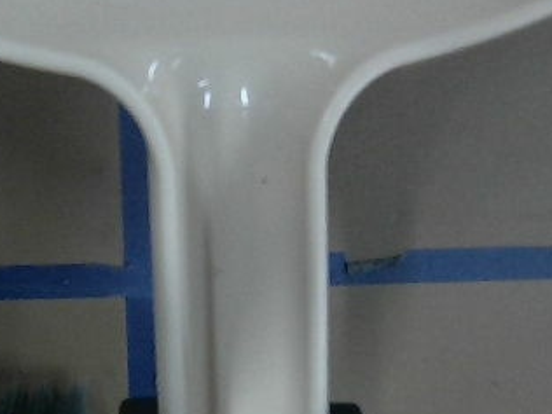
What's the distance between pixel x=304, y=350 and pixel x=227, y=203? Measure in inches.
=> About 1.2 inches
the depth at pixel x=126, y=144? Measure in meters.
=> About 0.205 meters
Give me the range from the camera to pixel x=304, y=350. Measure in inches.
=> About 6.0 inches
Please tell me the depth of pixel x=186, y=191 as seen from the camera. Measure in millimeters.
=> About 150 millimeters
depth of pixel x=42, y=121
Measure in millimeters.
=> About 199 millimeters
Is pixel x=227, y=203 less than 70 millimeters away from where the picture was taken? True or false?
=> False
